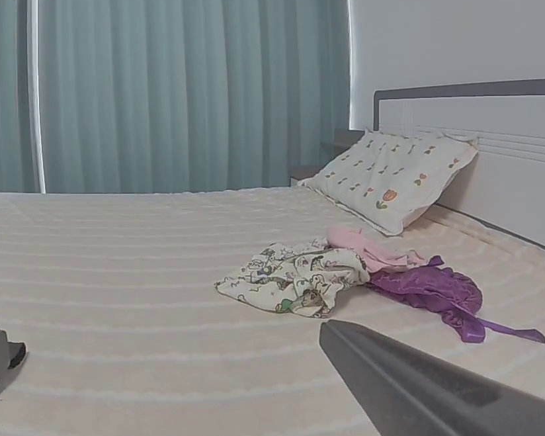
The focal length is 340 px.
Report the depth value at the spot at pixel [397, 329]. 0.628 m
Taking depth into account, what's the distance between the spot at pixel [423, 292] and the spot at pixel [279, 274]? 0.276 m
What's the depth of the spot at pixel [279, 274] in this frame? 0.710 m
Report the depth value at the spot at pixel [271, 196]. 1.489 m
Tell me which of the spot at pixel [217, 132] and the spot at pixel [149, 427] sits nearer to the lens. the spot at pixel [149, 427]
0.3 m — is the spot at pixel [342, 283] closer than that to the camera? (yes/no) no
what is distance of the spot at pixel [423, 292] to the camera 0.661 m
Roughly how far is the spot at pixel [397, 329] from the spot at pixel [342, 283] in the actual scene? 0.128 m
